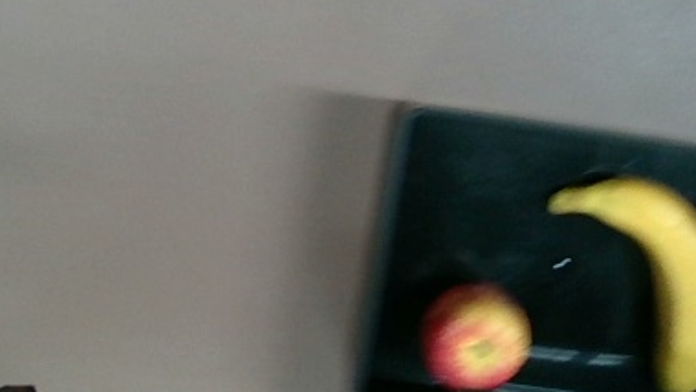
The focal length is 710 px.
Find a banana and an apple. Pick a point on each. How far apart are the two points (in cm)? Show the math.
Banana: at (649, 213), depth ≈ 50.1 cm
Apple: at (475, 328), depth ≈ 48.6 cm
Offset across the image ≈ 15.0 cm
Depth offset = 50.1 − 48.6 = 1.5 cm
Distance = √(offset across the image² + depth offset²) = √(15.0² + 1.5²) = 15.1 cm
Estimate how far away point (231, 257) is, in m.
0.55
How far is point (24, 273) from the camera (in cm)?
55.4
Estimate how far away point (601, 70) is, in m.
0.52
